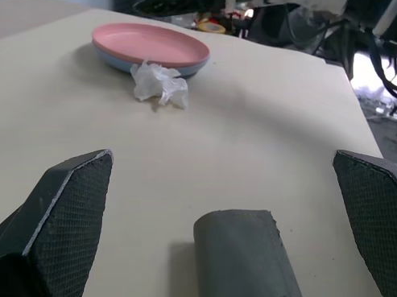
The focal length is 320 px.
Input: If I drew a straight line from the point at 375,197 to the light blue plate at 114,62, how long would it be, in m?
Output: About 0.423 m
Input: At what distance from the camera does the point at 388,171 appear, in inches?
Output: About 3.0 in
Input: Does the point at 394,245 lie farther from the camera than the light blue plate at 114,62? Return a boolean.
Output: False
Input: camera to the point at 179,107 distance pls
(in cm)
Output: About 40.6 cm
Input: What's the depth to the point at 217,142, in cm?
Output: About 35.2 cm
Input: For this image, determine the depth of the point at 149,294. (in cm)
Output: About 19.9 cm
